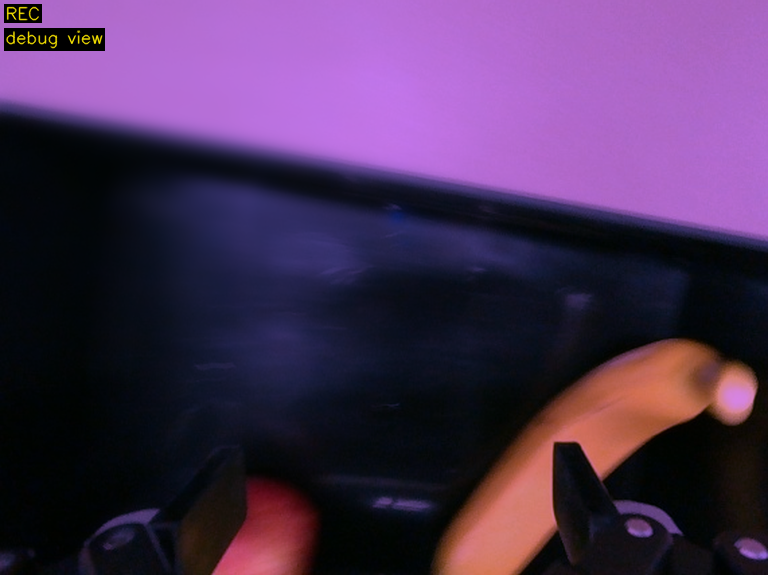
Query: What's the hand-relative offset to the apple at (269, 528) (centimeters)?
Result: Left 7 cm; down 7 cm; forward 7 cm
